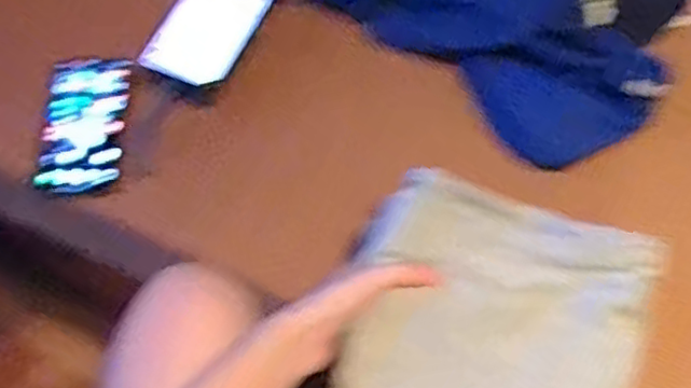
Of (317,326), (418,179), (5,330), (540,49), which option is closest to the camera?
(317,326)

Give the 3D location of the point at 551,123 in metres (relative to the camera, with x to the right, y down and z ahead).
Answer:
(0.208, -0.070, 0.716)

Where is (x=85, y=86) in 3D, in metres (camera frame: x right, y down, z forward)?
(-0.254, -0.103, 0.763)

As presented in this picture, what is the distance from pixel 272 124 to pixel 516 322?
1.061 feet

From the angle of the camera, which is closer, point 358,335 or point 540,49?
point 358,335

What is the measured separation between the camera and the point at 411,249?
0.545 metres

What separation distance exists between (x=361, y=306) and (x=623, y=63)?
1.231 feet

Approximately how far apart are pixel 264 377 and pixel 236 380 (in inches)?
0.86

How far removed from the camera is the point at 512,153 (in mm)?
732

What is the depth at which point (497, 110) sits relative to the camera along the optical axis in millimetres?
716

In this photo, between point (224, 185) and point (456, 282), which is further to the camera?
point (224, 185)

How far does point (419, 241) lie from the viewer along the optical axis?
0.550 metres

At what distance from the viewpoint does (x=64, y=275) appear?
1069mm

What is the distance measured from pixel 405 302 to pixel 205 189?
0.926 feet

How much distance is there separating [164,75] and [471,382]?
1.392 ft

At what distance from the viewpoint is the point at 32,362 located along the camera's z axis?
3.614ft

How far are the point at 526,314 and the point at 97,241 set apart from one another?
75.0 cm

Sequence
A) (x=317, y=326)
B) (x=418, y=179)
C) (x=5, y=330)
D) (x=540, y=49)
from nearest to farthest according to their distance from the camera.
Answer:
(x=317, y=326), (x=418, y=179), (x=540, y=49), (x=5, y=330)

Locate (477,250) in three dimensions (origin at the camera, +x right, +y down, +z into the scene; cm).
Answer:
(10.4, 4.5, 55.6)

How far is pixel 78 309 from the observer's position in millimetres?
1125

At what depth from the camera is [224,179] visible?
726mm

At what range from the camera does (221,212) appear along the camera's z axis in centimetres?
73.2

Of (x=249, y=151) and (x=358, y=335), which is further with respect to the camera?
(x=249, y=151)
